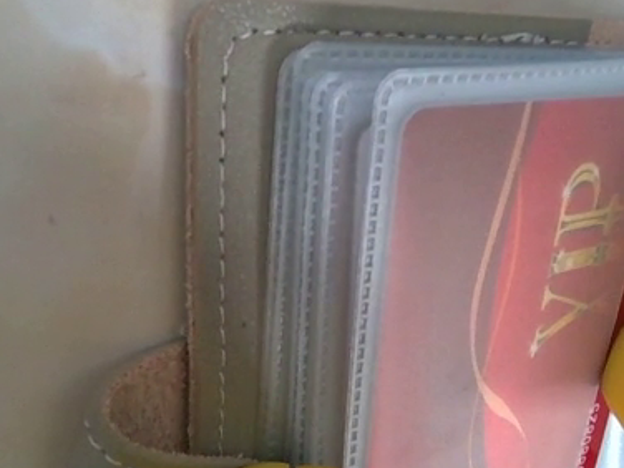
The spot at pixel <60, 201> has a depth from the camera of 7 centimetres.
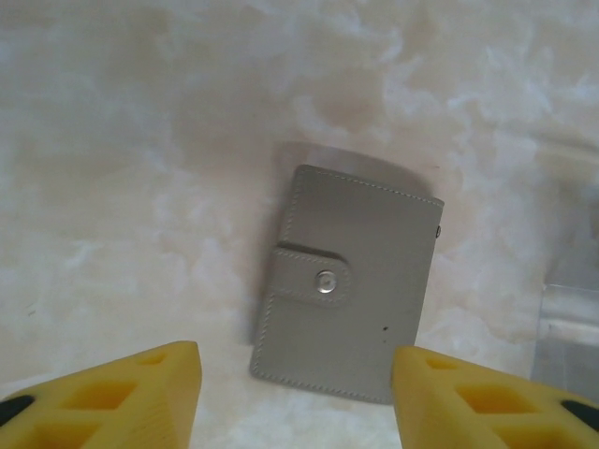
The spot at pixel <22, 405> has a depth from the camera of 6 centimetres.
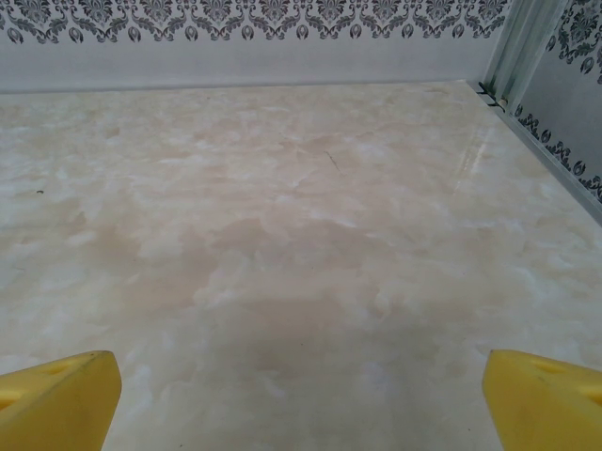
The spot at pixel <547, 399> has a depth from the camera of 7 centimetres.
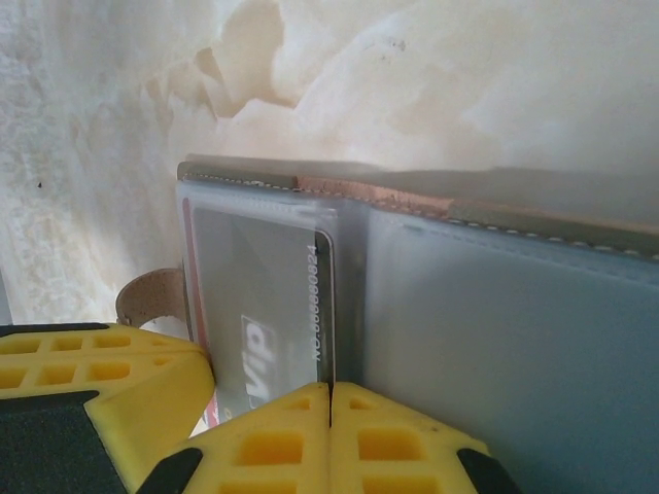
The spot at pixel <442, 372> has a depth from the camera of 7 centimetres.
